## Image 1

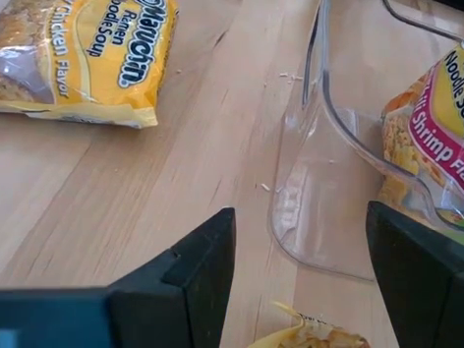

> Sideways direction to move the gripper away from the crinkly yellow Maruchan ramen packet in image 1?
Right.
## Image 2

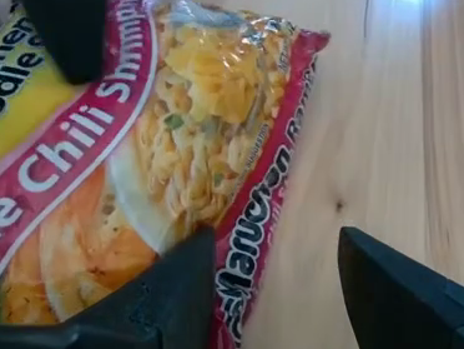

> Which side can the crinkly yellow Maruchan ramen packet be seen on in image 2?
Left.
